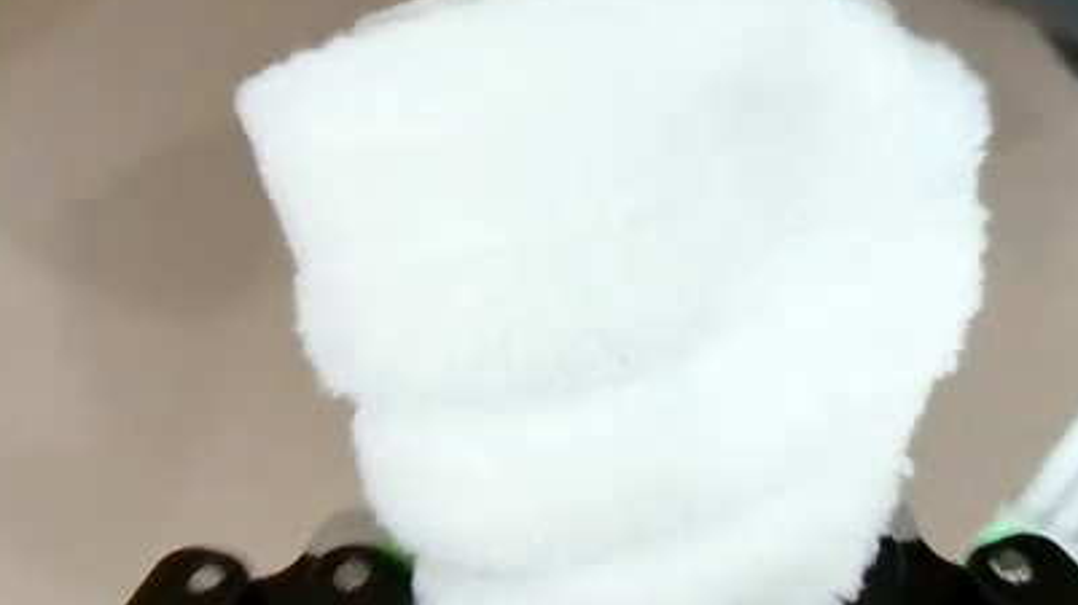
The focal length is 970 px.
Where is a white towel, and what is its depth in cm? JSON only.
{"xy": [633, 216], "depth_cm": 8.4}
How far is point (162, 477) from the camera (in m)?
0.235
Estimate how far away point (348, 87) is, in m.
0.086
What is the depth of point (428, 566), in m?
0.095
